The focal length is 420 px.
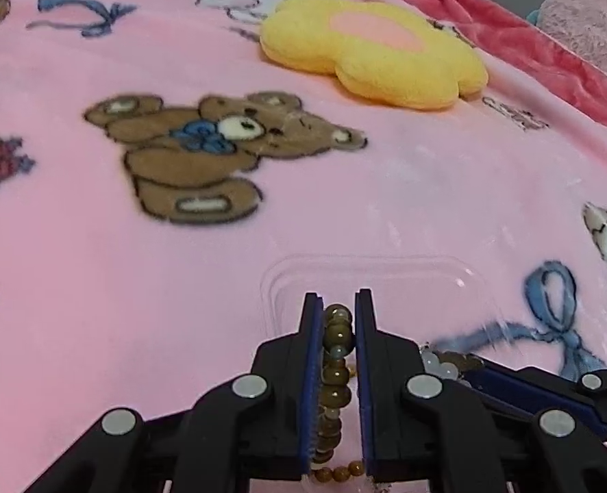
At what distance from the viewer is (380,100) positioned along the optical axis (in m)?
0.43

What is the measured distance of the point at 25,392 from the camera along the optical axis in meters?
0.16

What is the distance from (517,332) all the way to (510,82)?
459 millimetres

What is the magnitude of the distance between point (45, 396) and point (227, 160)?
0.21 meters

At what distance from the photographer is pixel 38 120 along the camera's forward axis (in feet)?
0.98

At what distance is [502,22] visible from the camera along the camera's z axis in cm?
67.5

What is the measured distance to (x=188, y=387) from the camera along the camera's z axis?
7.42 inches

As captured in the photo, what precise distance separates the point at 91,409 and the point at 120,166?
0.17m

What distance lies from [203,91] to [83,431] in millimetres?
331

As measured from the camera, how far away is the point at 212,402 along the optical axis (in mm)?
79

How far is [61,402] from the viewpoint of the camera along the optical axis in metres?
0.17

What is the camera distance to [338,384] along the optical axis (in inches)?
4.24

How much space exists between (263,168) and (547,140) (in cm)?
36.5

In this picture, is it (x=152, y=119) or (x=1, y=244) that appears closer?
(x=1, y=244)

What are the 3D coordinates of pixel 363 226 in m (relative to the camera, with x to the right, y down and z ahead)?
(0.042, -0.014, 0.293)

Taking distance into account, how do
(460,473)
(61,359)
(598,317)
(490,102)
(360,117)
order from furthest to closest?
(490,102)
(360,117)
(598,317)
(61,359)
(460,473)

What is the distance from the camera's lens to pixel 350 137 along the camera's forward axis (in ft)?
1.22

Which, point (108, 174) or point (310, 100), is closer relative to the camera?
point (108, 174)

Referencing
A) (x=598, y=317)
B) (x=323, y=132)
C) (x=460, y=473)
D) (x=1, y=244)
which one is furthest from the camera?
(x=323, y=132)

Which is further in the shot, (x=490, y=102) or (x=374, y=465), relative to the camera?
(x=490, y=102)

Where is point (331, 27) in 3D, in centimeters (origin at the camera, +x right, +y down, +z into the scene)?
(3.1, -27.5, 47.8)

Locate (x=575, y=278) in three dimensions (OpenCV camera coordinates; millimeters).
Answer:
(213, 30, 284)

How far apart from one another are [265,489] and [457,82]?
1.609 feet
